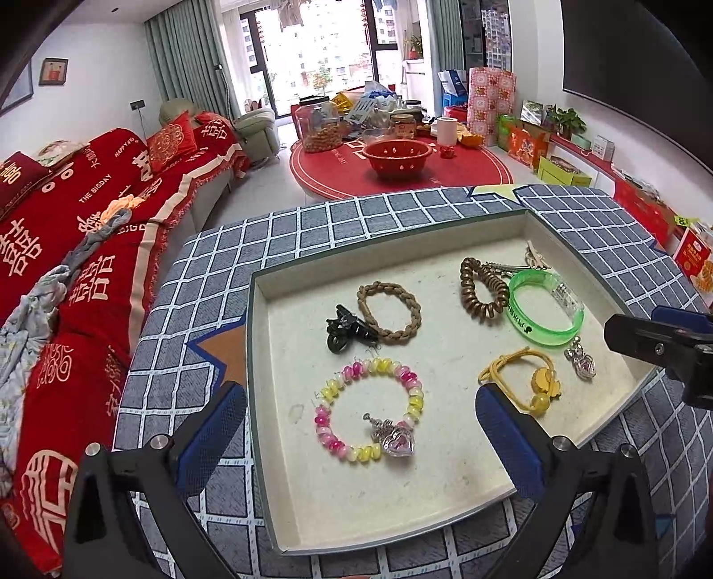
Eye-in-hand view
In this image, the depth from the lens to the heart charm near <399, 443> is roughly 141 millimetres.
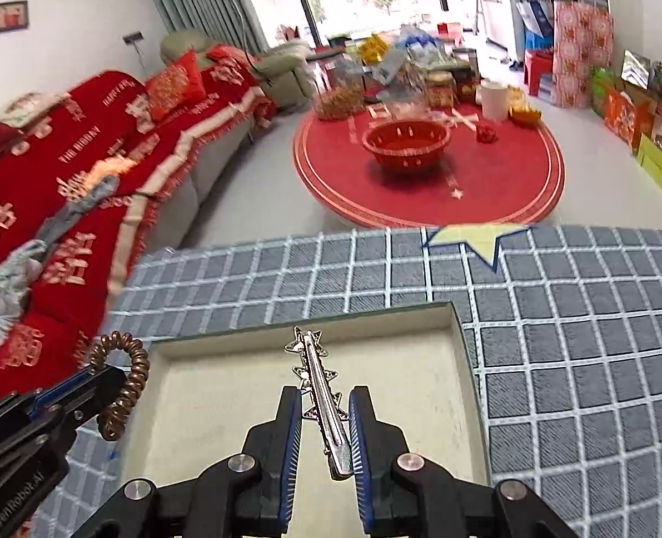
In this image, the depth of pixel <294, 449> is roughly 83 millimetres.
